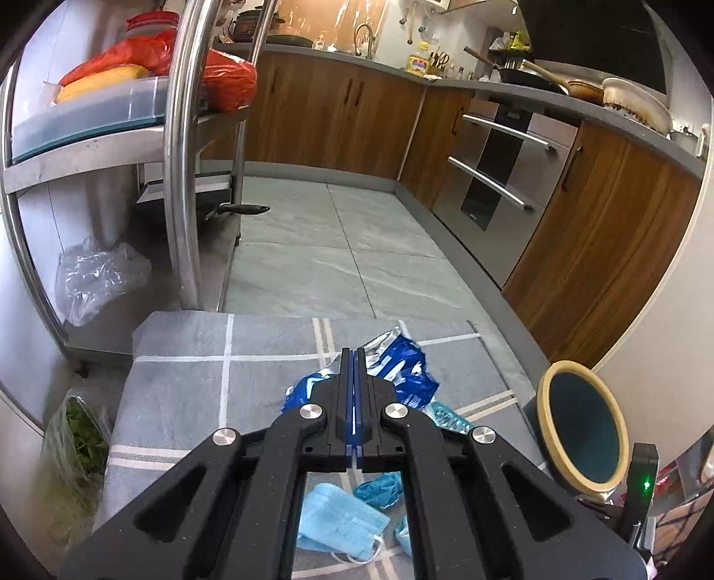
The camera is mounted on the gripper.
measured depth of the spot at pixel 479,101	84.9 cm
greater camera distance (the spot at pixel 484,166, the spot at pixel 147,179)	The spot at pixel 484,166
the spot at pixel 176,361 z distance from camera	26.2 cm
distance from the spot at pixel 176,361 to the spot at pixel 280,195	116.0 cm
